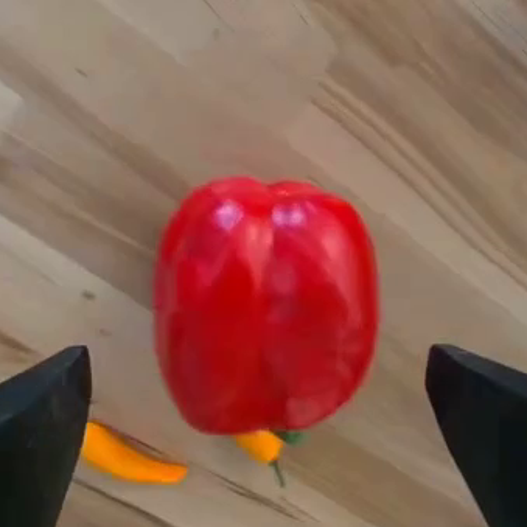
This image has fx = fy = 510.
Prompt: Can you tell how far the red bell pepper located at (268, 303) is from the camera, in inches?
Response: 5.7

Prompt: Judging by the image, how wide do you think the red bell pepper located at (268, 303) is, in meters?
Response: 0.070

